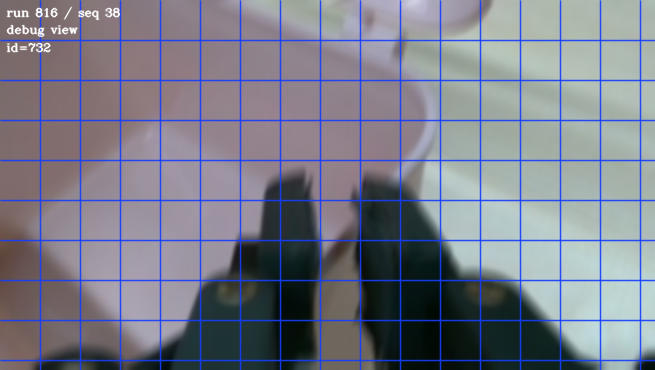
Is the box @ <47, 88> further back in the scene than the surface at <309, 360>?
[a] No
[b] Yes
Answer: b
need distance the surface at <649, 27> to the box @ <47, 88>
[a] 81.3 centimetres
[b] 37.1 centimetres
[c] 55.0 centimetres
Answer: b
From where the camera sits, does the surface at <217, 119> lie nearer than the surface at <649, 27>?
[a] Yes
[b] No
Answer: a
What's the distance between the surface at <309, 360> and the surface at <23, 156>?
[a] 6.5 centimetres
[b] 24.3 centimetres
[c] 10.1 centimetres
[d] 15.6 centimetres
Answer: b
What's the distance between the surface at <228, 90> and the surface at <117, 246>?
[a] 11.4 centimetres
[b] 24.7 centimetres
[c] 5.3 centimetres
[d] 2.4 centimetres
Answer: a
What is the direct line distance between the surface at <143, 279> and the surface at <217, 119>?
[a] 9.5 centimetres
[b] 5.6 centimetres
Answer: a
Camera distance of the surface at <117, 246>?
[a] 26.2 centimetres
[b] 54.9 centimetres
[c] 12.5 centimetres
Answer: a
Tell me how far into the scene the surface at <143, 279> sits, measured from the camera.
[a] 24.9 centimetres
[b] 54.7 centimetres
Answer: a
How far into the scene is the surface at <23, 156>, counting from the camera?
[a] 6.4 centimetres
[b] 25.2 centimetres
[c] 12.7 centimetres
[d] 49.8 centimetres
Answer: b
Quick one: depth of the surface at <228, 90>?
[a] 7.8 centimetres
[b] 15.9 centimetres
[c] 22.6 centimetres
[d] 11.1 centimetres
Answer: c
